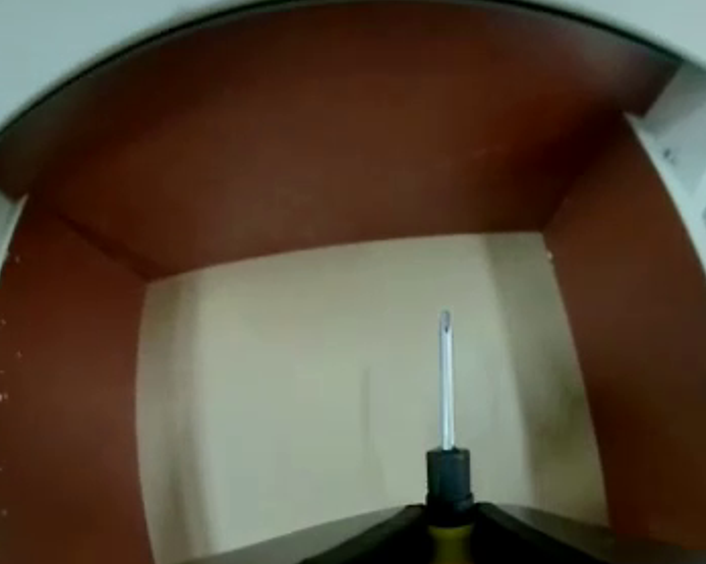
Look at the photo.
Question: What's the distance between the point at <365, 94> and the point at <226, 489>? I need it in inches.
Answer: 7.5 in

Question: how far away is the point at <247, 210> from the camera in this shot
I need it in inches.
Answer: 6.6 in

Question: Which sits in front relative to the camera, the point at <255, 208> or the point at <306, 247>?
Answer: the point at <255, 208>

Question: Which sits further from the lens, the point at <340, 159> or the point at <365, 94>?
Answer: the point at <340, 159>

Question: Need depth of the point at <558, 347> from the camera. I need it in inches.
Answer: 5.7 in

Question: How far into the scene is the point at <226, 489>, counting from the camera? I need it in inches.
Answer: 5.6 in

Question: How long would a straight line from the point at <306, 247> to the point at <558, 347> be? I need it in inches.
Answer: 6.3 in

